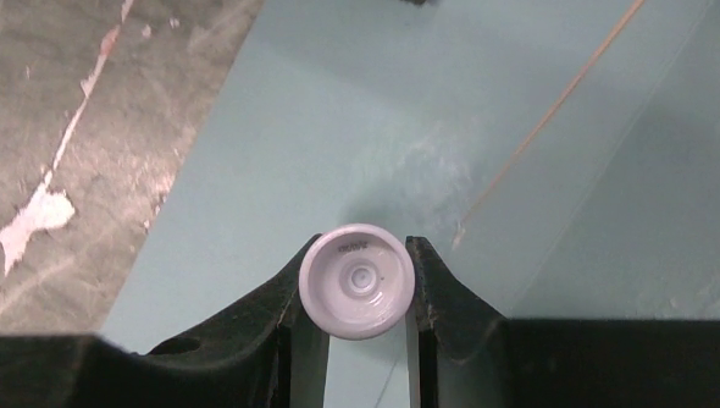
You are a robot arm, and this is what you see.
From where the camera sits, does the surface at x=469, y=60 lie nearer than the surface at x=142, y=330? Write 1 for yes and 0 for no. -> 1
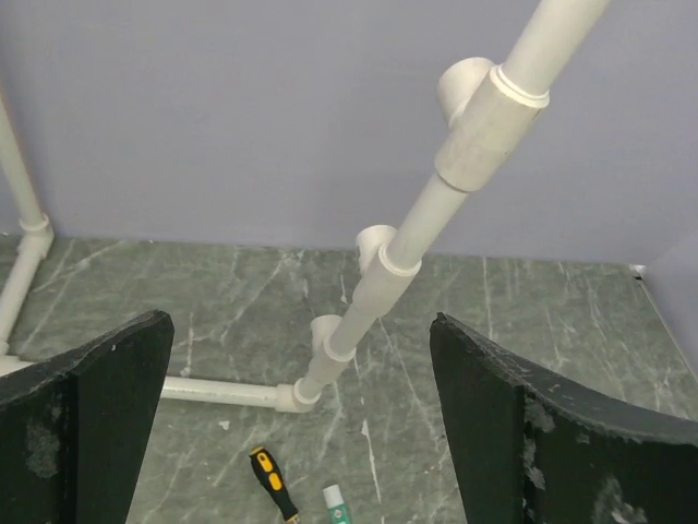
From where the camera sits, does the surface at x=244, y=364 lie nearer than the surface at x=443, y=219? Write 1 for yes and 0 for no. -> 0
